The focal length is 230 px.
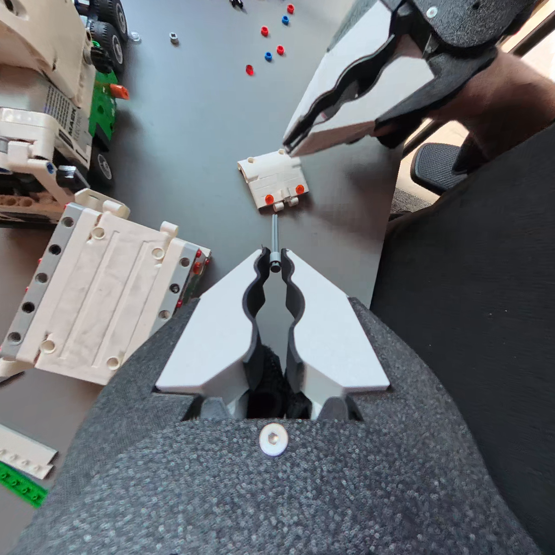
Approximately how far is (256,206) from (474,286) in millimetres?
180

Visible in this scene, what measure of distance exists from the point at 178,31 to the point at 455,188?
0.308 m

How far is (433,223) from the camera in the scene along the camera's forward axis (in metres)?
0.211

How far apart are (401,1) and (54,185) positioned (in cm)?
24.0

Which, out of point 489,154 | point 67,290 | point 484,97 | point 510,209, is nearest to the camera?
point 67,290

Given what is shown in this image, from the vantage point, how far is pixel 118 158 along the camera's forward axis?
198mm

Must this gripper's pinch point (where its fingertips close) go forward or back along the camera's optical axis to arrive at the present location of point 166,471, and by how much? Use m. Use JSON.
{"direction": "back", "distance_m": 0.108}

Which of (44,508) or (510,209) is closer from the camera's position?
(44,508)

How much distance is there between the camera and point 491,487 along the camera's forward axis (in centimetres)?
4.6

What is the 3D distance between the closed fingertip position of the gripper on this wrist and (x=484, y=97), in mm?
218

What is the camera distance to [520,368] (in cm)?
12.2

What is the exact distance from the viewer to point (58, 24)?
127mm

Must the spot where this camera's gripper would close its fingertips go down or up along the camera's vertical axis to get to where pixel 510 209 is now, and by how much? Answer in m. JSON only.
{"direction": "up", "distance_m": 0.032}

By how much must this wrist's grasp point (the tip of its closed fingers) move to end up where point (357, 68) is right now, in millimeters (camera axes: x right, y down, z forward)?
(56, -134, 12)

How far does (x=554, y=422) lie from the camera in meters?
0.110

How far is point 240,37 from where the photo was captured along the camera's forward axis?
24.4 centimetres

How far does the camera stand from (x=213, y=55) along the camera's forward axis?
0.234 metres

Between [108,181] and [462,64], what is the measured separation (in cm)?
25.5

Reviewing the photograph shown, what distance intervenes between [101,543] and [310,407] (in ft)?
0.525

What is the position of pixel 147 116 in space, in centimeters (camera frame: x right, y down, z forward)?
(-11.7, -14.5, 21.0)

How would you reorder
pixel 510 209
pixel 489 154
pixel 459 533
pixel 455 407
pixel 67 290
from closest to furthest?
pixel 459 533
pixel 455 407
pixel 67 290
pixel 510 209
pixel 489 154

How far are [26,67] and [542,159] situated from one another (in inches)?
12.40

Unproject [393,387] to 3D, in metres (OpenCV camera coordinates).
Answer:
(0.032, 0.030, 0.064)

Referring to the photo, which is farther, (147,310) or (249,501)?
(147,310)

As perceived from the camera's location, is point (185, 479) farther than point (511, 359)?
No

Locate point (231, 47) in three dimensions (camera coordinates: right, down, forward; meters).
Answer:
(-0.047, -0.237, 0.240)

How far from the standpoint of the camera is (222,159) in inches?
8.64
